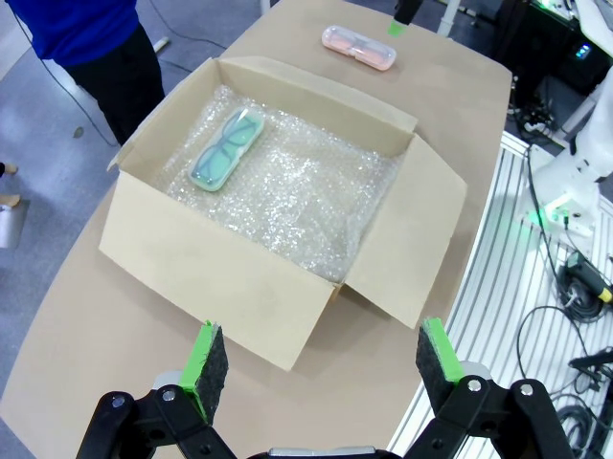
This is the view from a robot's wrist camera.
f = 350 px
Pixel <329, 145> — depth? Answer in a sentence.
Pixel <329, 145> appears at a camera distance of 56.4 cm.
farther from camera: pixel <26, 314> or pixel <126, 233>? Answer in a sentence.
Depth comparison of pixel <26, 314> and pixel <126, 233>: the farther is pixel <26, 314>.
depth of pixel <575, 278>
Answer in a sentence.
The range from the camera to pixel <575, 278> is 63.7 cm.
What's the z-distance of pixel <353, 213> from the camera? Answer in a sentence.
The depth at pixel <353, 213> is 52.5 cm.
